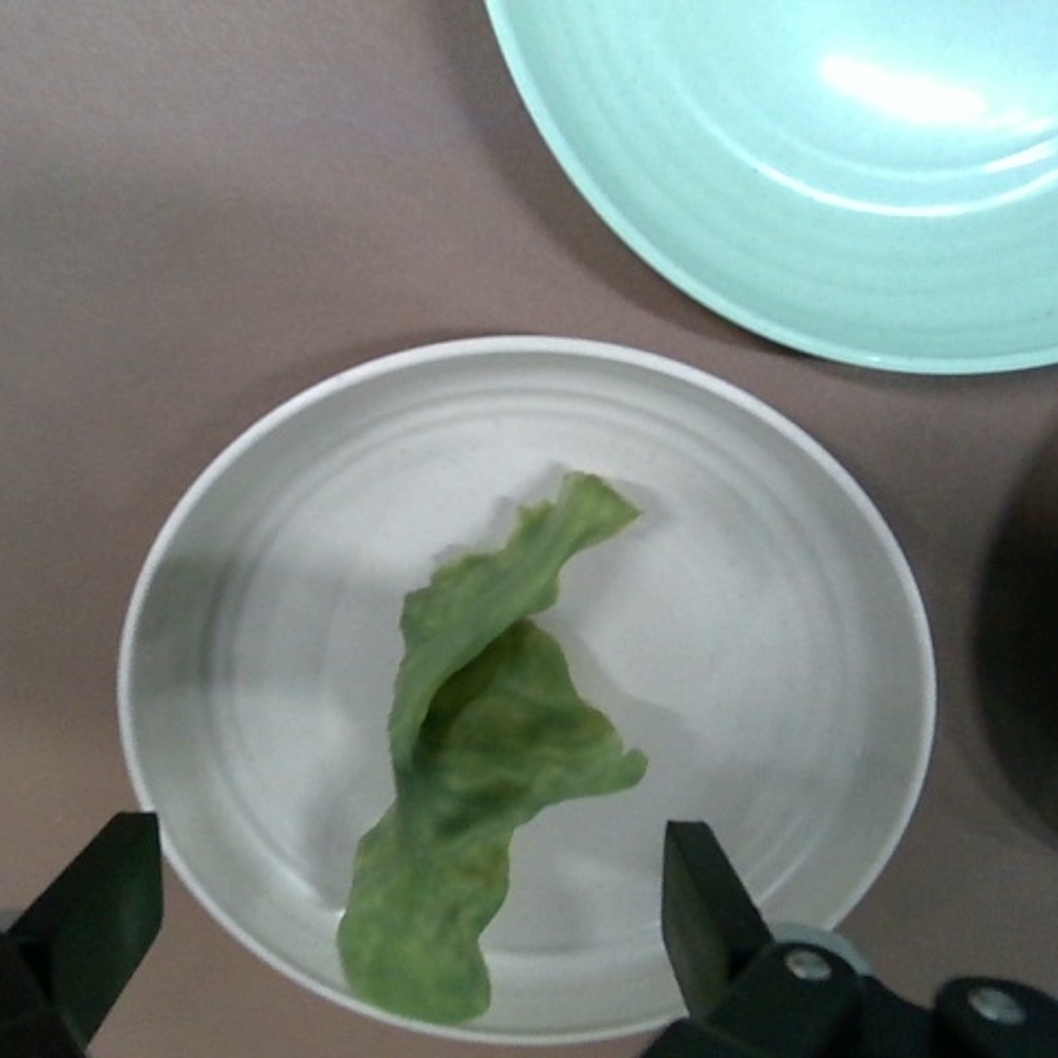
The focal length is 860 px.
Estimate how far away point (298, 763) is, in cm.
23.5
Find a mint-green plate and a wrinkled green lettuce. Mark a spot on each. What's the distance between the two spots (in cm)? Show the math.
Mint-green plate: pixel (889, 186), depth ≈ 17.7 cm
Wrinkled green lettuce: pixel (497, 739), depth ≈ 20.0 cm
Gap across the image ≈ 14.5 cm
Depth gap = 20.0 - 17.7 = 2.3 cm
Distance = sqrt(gap across the image^2 + depth gap^2) = sqrt(14.5^2 + 2.3^2) = 14.7 cm
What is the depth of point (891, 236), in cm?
17.9
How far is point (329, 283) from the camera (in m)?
0.199
